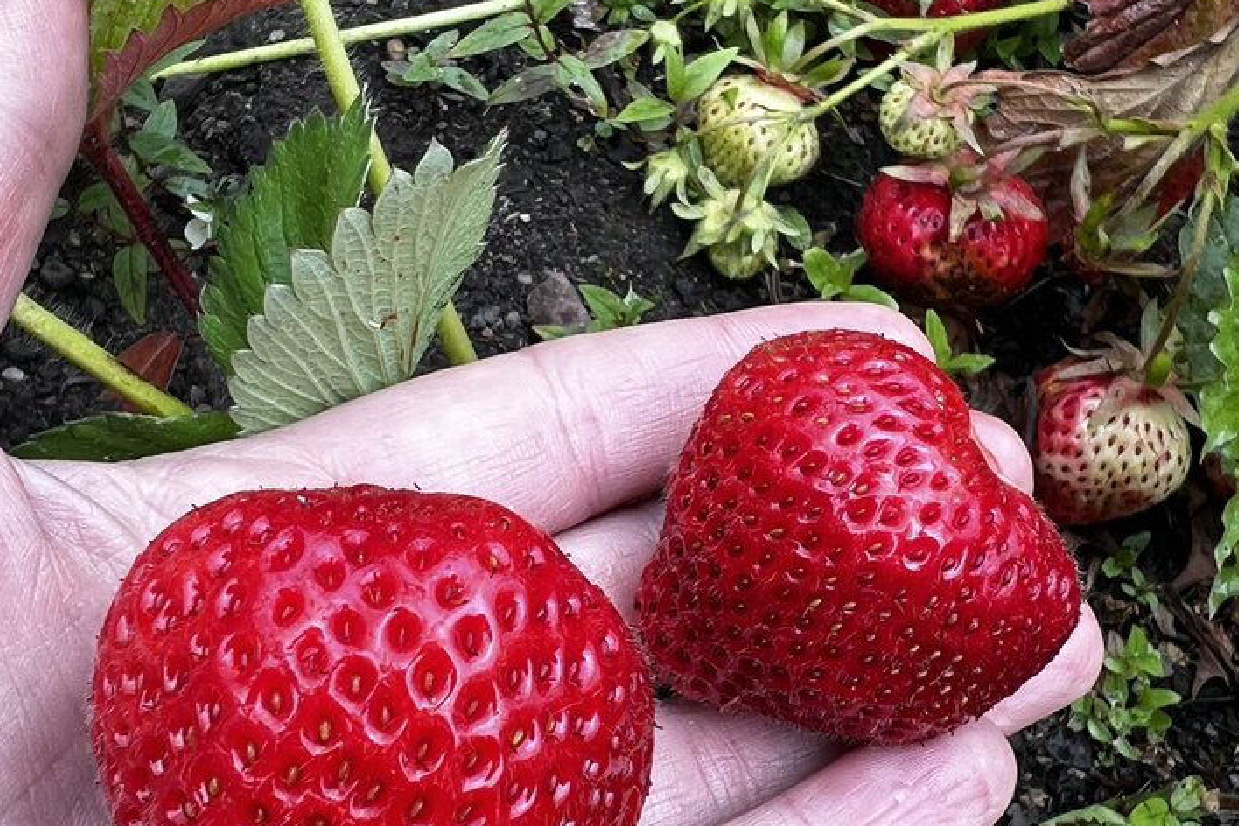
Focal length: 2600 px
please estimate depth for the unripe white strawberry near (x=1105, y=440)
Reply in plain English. The estimated depth of the unripe white strawberry near (x=1105, y=440) from the camera is 342mm.
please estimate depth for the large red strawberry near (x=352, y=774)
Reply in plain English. The estimated depth of the large red strawberry near (x=352, y=774) from the camera is 249mm.
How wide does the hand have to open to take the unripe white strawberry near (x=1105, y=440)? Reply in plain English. The breadth of the unripe white strawberry near (x=1105, y=440) is about 22mm.
